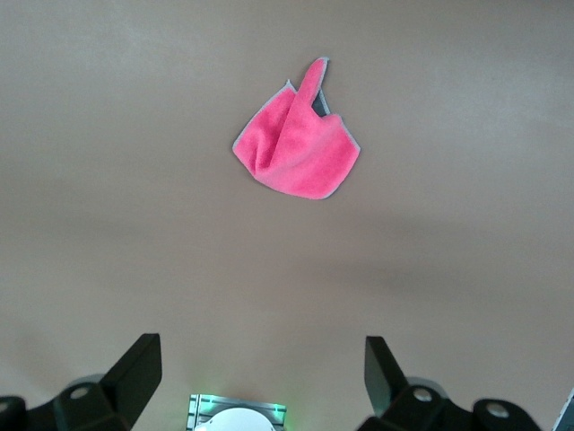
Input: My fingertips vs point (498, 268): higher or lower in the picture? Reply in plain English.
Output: In the picture, the fingertips appear lower than point (498, 268).
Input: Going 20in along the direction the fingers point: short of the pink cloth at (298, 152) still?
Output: no
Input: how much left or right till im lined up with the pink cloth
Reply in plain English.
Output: Estimate: 1in right.
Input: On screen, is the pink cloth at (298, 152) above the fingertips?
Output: Yes.
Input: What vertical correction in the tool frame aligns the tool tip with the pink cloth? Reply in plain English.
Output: I'd say 5in up.
